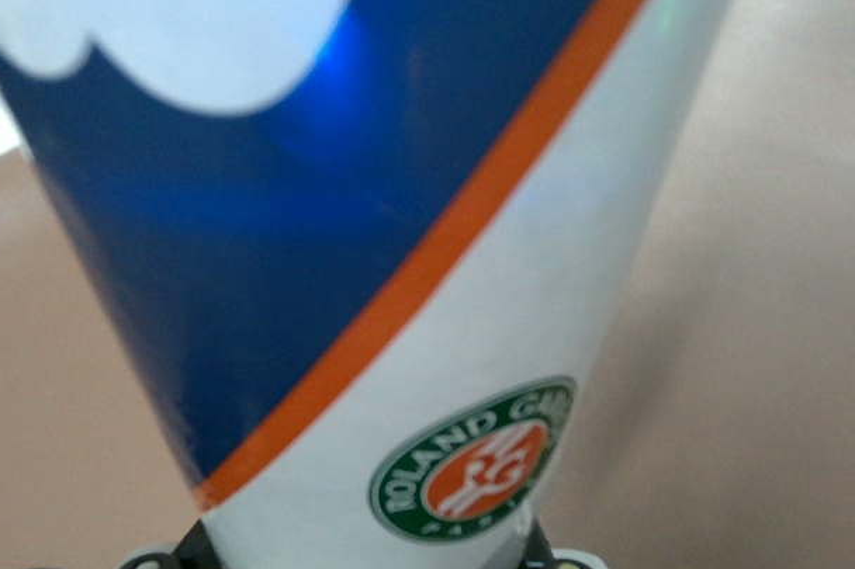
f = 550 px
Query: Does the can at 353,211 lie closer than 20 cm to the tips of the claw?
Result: yes
